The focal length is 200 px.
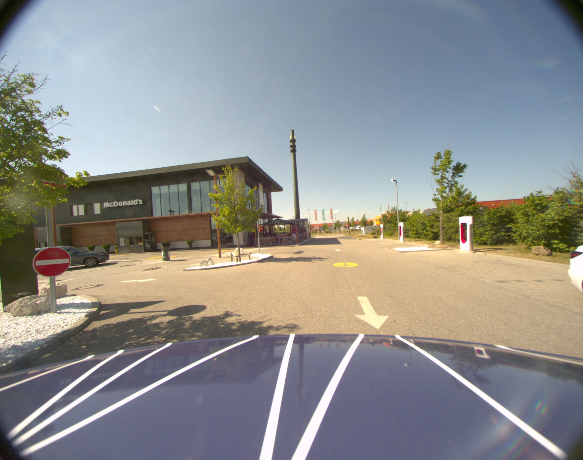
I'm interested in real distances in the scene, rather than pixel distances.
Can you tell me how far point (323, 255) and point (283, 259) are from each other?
2.88 metres

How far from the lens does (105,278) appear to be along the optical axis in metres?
10.5

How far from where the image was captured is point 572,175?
7829 millimetres

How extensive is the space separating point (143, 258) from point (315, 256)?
16.8 m

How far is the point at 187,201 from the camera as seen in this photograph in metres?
23.7

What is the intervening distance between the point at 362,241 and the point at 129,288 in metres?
23.3

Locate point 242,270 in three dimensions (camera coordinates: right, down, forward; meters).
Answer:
(-2.20, 1.68, 9.05)

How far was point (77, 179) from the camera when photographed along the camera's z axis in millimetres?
3626

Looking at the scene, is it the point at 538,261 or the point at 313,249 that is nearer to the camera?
the point at 538,261

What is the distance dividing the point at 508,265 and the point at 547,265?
35.6 inches

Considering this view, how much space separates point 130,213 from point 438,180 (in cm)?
3140

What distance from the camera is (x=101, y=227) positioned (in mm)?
25834

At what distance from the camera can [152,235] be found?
967 inches

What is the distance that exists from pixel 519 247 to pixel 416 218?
10.7 meters

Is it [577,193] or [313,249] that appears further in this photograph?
[313,249]

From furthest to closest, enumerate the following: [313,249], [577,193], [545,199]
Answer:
[313,249] > [545,199] > [577,193]

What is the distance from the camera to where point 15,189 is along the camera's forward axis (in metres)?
2.87

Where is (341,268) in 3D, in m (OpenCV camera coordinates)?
(2.03, 1.51, 8.58)

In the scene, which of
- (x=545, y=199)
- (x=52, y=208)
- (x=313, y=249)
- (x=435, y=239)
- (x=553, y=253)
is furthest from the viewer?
(x=435, y=239)

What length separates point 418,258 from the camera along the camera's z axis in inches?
410

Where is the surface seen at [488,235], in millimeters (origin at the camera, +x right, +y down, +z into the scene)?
(11063, 175, 11580)

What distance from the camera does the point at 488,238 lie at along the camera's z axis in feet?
38.0
